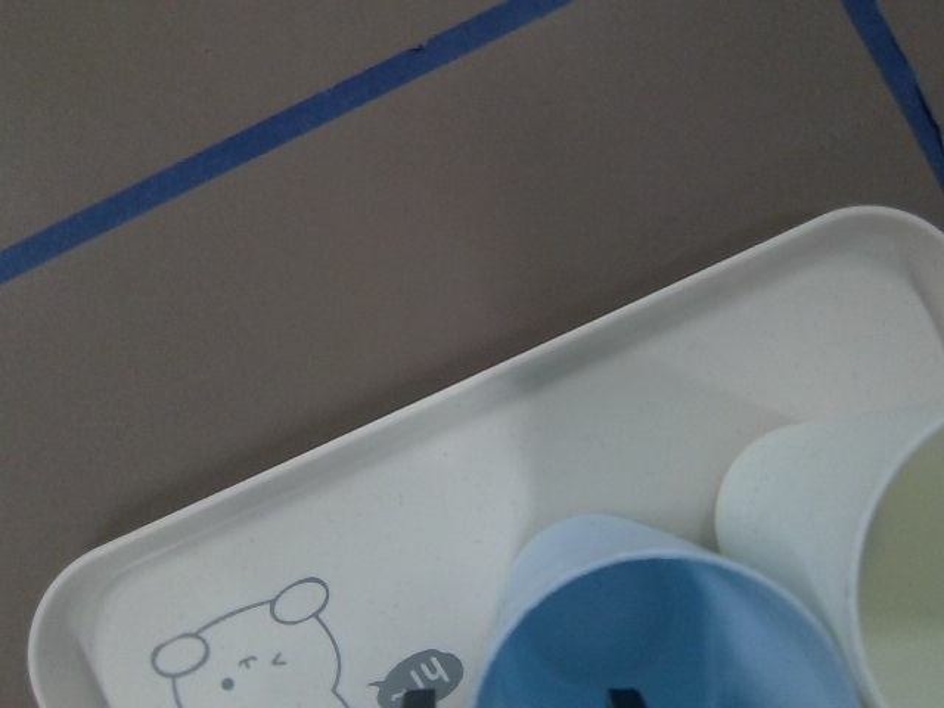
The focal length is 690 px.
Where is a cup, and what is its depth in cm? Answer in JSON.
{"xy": [617, 605], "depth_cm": 21.2}
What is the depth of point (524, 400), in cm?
21.6
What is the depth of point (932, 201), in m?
0.218
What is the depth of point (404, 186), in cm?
22.0
